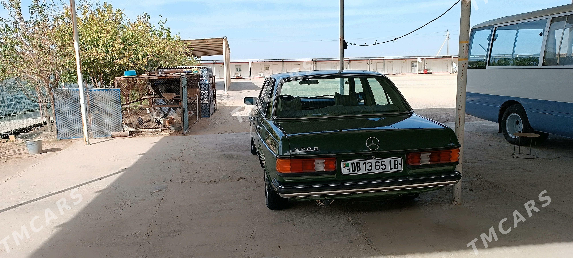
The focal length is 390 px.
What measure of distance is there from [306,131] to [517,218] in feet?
7.69

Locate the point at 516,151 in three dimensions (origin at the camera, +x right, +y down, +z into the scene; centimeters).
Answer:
(417, 41, 714)

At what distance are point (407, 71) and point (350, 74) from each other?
53125mm

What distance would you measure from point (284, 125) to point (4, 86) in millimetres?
8823

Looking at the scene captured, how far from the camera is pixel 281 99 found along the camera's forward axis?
4449 millimetres

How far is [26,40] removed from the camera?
1022cm

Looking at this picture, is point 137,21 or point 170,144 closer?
point 170,144

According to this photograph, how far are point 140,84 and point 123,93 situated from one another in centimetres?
71

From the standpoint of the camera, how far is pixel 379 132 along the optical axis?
3.48m

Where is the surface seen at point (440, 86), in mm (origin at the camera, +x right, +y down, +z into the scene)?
(10687, -2959, 27328)

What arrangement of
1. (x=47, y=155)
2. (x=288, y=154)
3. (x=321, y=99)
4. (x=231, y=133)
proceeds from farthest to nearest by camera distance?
(x=231, y=133) > (x=47, y=155) > (x=321, y=99) > (x=288, y=154)

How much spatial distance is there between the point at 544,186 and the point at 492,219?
1677 millimetres

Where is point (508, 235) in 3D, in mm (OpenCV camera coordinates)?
(1999, 961, 3541)

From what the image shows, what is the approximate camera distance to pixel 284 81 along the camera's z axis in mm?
4504

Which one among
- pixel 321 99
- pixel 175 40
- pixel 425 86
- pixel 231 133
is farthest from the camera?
pixel 425 86

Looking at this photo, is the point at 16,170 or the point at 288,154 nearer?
the point at 288,154

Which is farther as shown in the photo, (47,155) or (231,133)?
(231,133)

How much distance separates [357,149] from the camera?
133 inches

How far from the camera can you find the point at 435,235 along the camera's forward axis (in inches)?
140

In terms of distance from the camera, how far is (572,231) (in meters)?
3.58

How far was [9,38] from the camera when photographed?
10016 mm

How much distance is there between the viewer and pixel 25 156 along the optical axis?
7.73 m

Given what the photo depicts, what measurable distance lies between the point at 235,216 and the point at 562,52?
6081mm
